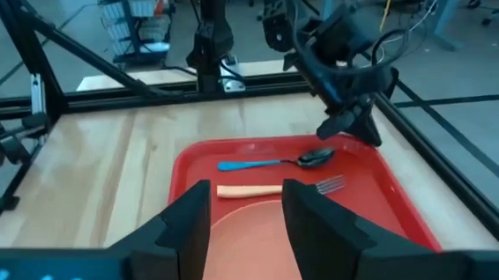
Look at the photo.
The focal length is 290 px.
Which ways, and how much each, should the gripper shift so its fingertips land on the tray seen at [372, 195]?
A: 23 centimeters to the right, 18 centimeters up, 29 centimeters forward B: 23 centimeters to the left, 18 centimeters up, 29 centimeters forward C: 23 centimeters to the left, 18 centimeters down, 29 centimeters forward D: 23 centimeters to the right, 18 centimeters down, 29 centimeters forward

D: 23 centimeters to the right, 18 centimeters down, 29 centimeters forward

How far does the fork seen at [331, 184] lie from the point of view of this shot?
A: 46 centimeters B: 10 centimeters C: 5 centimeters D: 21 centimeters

A: 46 centimeters

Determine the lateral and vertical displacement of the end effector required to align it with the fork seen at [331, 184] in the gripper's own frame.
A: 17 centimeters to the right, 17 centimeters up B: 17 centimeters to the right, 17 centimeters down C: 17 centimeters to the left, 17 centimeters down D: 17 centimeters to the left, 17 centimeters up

B: 17 centimeters to the right, 17 centimeters down

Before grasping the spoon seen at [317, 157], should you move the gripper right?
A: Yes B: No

A: Yes

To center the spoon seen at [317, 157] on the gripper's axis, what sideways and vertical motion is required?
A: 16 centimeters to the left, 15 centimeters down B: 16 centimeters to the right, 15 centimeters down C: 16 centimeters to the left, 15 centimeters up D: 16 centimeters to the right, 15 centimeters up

B: 16 centimeters to the right, 15 centimeters down

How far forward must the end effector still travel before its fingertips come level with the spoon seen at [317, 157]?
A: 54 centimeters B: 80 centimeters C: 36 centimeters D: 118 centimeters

C: 36 centimeters

